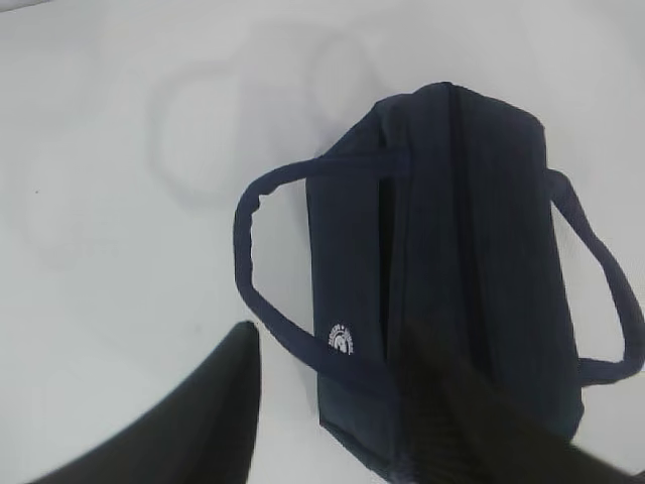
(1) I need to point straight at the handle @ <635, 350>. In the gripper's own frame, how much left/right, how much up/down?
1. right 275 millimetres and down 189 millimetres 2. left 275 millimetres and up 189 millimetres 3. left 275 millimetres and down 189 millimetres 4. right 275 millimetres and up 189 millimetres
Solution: 1
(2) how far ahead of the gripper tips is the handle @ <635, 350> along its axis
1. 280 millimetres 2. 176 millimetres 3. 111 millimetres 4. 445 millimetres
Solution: 1
